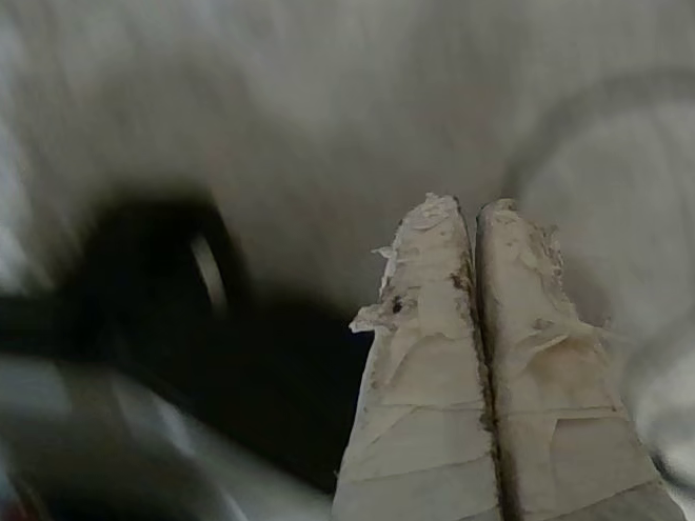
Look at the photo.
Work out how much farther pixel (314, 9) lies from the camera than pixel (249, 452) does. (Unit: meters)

0.12 metres

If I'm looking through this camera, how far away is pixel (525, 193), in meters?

0.48 metres

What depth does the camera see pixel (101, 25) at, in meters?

0.53 metres

